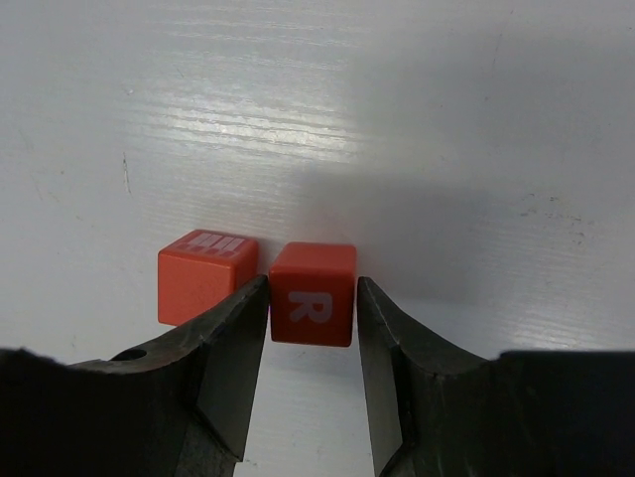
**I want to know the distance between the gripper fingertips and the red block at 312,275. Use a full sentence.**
Measured at the fingertips, my distance to the red block at 312,275 is 1.4 cm.

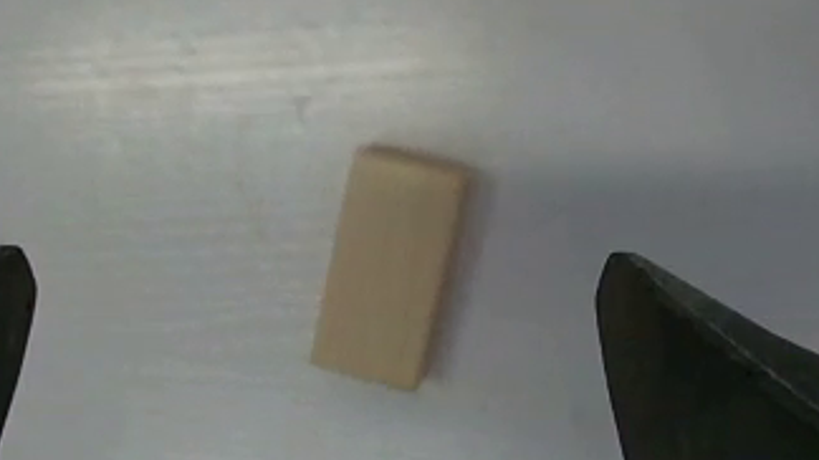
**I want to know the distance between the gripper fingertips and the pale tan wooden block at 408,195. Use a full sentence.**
Measured at the fingertips, my distance to the pale tan wooden block at 408,195 is 10.8 cm.

